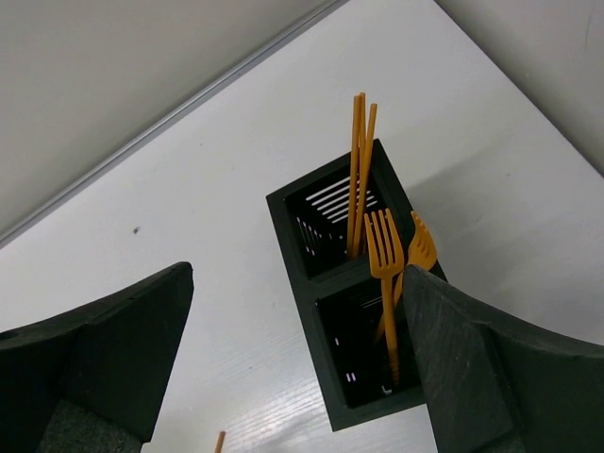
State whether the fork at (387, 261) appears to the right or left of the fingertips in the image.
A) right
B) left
A)
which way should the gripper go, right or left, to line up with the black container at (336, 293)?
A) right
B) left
A)
